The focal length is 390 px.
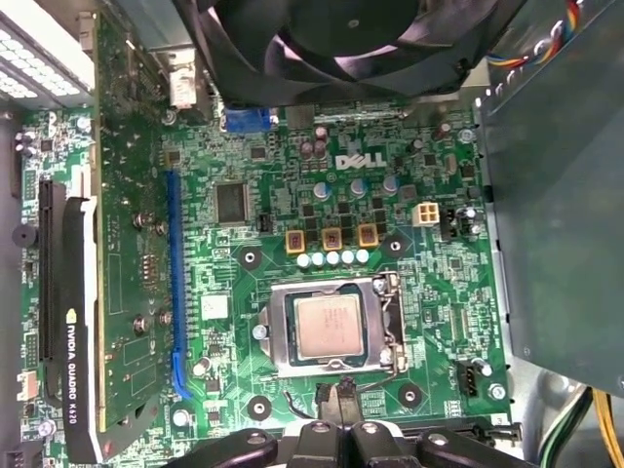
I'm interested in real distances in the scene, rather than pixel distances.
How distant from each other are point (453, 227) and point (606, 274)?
0.234 feet

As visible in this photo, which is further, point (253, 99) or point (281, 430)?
point (281, 430)

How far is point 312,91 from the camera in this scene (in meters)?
0.150

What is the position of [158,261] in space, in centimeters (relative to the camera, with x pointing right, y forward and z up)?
(-6.9, 17.1, -1.0)

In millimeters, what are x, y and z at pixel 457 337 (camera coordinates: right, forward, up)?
(74, 195, -50)

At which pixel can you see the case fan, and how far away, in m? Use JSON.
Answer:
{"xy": [341, 44], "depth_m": 0.118}

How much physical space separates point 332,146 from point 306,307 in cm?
8.6

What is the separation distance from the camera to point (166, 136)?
0.675ft

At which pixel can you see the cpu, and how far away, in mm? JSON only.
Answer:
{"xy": [327, 328], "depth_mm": 190}

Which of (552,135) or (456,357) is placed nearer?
(552,135)

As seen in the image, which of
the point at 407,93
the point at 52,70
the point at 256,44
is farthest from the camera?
the point at 52,70

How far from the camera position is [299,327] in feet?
0.626

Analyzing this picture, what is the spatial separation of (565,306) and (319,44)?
0.140 meters

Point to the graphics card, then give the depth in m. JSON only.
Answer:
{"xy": [73, 322], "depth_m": 0.126}

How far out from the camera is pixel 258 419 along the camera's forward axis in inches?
7.48

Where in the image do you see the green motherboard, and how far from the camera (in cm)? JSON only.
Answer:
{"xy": [429, 283], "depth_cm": 19.8}

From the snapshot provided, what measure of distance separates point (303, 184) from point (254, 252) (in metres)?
0.043

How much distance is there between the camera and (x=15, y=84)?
0.182 metres

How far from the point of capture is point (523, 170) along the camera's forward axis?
180mm

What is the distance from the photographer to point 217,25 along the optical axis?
0.114 metres

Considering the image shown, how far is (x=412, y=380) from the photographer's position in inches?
7.60
